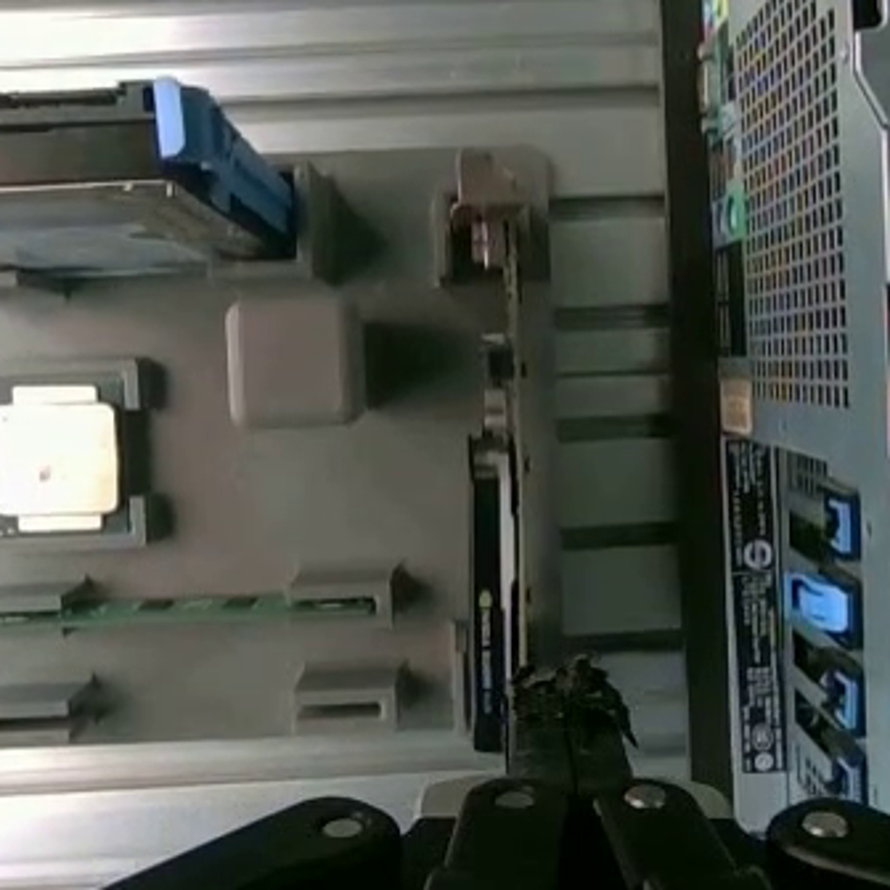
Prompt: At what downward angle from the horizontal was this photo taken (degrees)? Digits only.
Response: 84

